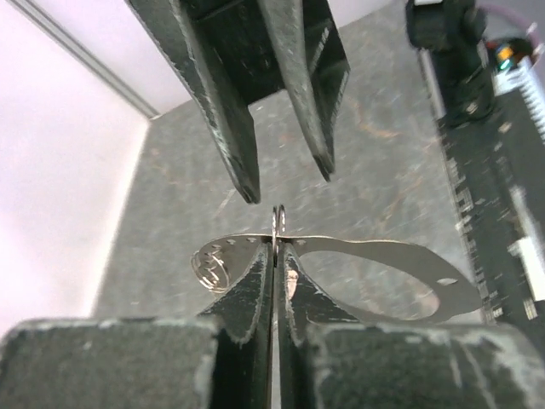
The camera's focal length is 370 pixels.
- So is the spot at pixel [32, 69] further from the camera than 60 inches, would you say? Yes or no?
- No.
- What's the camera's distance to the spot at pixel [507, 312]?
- 0.38 meters.
